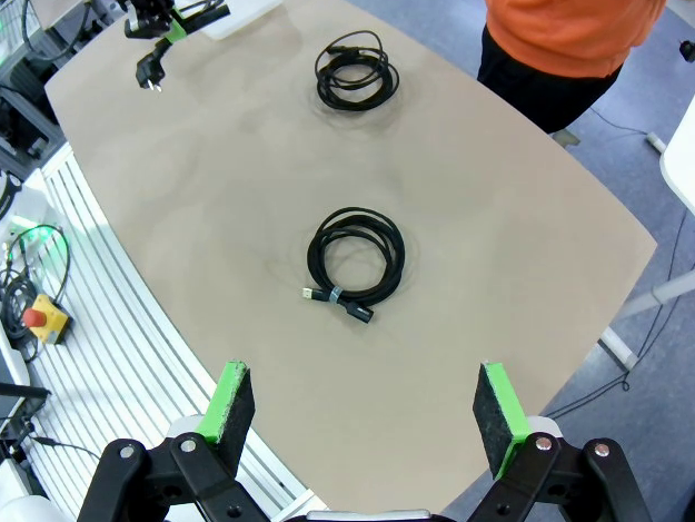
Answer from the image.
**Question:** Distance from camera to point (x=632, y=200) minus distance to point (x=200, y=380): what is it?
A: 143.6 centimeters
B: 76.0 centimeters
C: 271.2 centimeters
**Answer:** B

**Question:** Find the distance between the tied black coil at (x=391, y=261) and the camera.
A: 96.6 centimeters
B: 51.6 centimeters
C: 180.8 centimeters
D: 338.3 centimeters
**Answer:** B

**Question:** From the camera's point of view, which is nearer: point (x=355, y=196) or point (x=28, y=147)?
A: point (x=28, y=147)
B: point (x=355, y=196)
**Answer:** B

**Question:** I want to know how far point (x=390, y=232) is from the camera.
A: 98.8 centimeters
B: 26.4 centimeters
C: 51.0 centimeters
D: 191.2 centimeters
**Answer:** C

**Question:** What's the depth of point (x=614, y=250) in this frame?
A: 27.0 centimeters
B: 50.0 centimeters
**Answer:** B

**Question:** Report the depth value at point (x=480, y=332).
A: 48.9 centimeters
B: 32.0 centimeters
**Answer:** A

